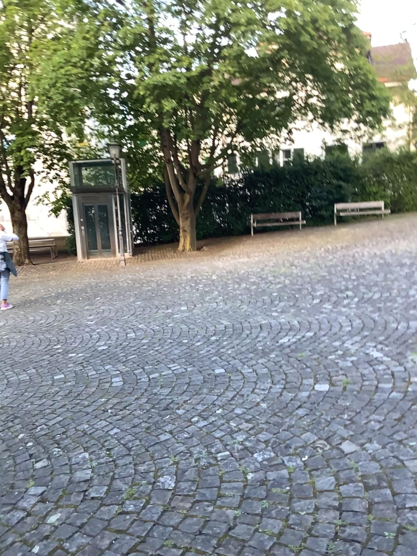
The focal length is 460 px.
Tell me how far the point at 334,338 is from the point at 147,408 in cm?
183

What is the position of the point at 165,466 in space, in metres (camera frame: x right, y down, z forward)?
(-0.22, 1.03, 2.43)

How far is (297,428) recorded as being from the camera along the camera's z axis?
2654mm

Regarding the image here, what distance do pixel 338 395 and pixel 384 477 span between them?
2.87ft

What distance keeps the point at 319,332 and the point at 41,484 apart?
109 inches

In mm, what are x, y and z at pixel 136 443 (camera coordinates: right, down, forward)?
(-415, 1004, 2707)

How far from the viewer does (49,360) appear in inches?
175

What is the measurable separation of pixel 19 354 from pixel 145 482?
2925 millimetres

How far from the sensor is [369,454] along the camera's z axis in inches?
91.1

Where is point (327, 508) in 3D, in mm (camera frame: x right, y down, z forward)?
(516, 1014, 1979)

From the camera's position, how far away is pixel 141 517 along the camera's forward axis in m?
2.06

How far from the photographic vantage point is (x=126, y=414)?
309 cm

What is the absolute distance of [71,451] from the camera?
8.84 feet

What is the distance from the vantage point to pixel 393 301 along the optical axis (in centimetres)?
494

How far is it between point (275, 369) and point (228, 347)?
0.73m

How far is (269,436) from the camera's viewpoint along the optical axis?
260cm

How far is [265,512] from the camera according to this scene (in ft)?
6.55
